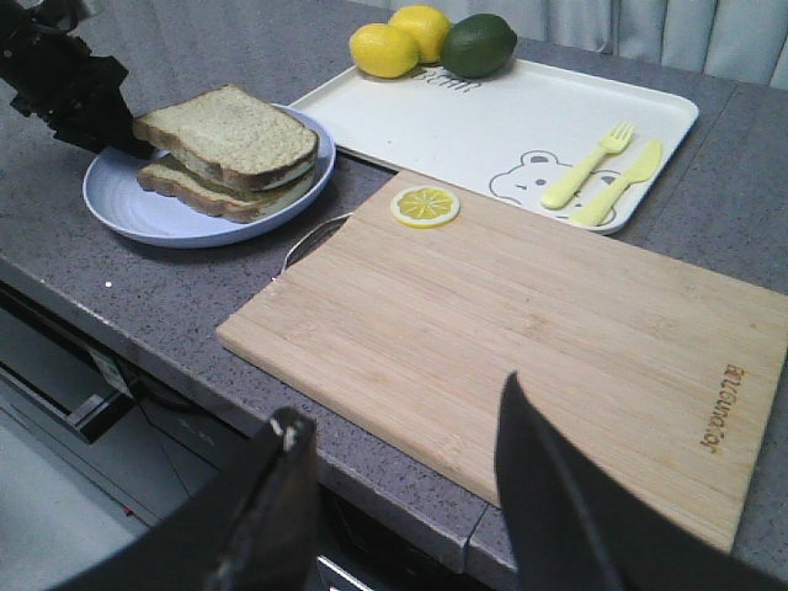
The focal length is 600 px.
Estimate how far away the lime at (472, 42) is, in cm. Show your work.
True size ≈ 7.3 cm
Endpoints: (449, 31), (507, 60)
Size in the image = √((507 - 449)² + (60 - 31)²) = 65 px
Depth = focal length × true size / size in the image = 600 × 7.3 / 65 = 67.4 cm
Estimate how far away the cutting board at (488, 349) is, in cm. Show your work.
True size ≈ 32.7 cm
Endpoints: (276, 279), (760, 439)
Size in the image = √((760 - 276)² + (439 - 279)²) = 510 px
Depth = focal length × true size / size in the image = 600 × 32.7 / 510 = 38.5 cm
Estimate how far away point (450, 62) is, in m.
0.702
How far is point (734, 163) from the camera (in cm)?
57.5
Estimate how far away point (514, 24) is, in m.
0.818
